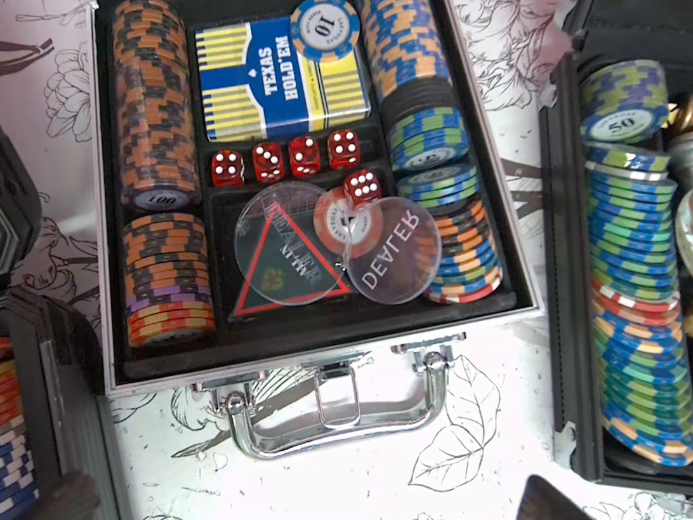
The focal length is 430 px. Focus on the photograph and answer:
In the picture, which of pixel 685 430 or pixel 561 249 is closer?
pixel 685 430

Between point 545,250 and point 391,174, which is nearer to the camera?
point 391,174

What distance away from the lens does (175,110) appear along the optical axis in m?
0.208

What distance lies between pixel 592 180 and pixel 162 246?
0.720 ft

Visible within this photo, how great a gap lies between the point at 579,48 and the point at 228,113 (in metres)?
0.198

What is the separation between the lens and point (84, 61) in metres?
0.251

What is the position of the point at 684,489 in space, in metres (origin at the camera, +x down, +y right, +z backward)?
(0.090, 0.140, -0.194)

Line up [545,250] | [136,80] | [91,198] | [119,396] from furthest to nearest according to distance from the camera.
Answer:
[545,250], [91,198], [136,80], [119,396]

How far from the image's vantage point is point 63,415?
0.528ft

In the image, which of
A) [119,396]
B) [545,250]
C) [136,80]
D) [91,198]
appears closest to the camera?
[119,396]

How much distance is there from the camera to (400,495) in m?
0.213

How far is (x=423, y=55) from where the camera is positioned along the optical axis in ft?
0.734

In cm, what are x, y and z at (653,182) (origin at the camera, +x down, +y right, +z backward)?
(-3.6, 14.9, -22.5)

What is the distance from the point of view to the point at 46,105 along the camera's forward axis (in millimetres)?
241

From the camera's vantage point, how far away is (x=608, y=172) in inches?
9.07

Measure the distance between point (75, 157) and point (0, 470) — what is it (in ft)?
0.526

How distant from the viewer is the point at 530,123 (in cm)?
27.2

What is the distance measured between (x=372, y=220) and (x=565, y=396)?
126 millimetres

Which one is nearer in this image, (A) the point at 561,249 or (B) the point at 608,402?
(B) the point at 608,402

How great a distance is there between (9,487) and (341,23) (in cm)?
25.4

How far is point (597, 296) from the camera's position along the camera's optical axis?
22.4 cm

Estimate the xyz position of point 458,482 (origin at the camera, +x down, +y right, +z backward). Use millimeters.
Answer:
(102, 54, -218)

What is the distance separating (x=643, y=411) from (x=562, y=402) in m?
0.033
